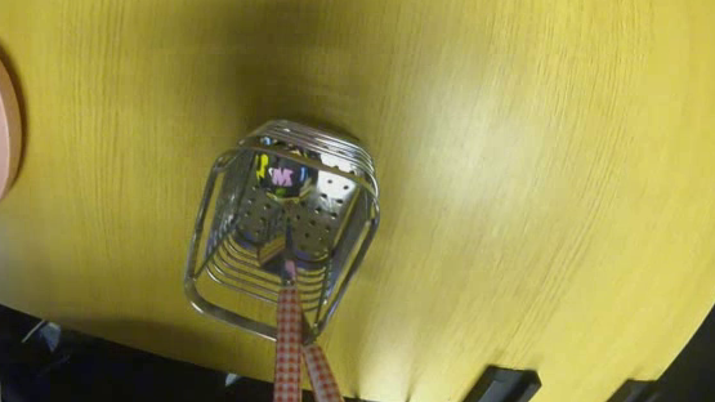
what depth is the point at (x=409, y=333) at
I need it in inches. 11.9
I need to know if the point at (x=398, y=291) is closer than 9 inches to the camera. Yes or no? No
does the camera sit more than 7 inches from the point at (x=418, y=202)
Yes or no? Yes
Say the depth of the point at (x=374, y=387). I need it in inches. 12.8
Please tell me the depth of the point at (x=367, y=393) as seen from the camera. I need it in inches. 12.9
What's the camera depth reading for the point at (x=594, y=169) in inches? 9.9
